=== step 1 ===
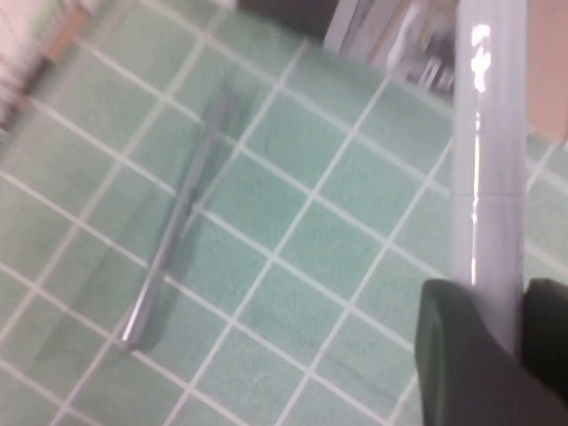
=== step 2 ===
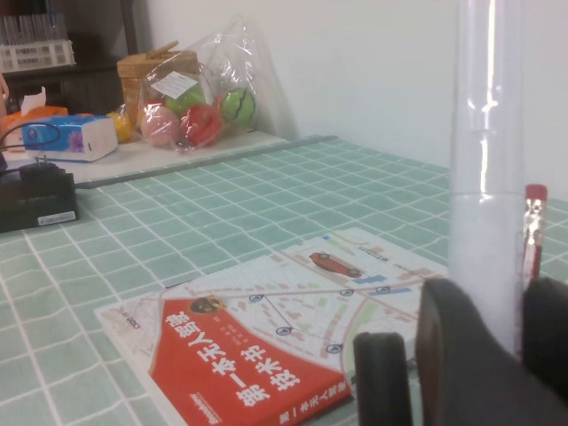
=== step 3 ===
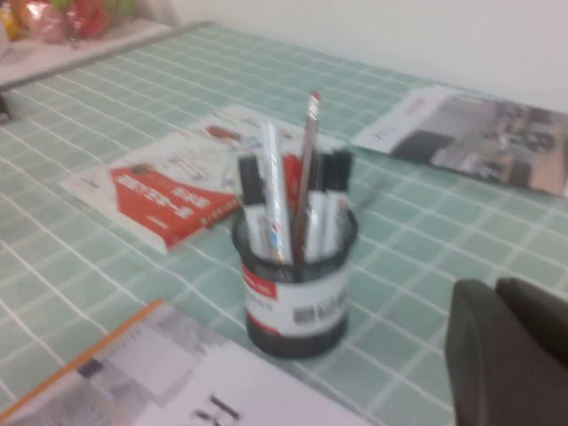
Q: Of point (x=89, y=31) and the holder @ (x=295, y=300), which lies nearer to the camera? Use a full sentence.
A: Point (x=89, y=31) and the holder @ (x=295, y=300) differ in depth, and the closer of them is the holder @ (x=295, y=300).
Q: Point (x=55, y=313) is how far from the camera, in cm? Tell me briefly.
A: The distance from the camera to point (x=55, y=313) is 45.5 centimeters.
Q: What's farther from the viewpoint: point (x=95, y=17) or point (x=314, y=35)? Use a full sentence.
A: Between point (x=95, y=17) and point (x=314, y=35), the greater distance from the camera belongs to point (x=95, y=17).
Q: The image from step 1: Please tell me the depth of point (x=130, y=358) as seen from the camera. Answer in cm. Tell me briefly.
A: Point (x=130, y=358) is at a depth of 27.5 centimeters.
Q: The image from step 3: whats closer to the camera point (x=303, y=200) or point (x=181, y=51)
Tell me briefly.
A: Depth-wise, of point (x=303, y=200) and point (x=181, y=51), the nearer is point (x=303, y=200).
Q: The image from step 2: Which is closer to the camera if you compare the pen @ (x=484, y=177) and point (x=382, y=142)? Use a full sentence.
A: From the camera's viewpoint, the closer of the pen @ (x=484, y=177) and point (x=382, y=142) is the pen @ (x=484, y=177).
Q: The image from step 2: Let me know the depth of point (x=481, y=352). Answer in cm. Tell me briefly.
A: Point (x=481, y=352) sits 8.2 centimeters from the camera.
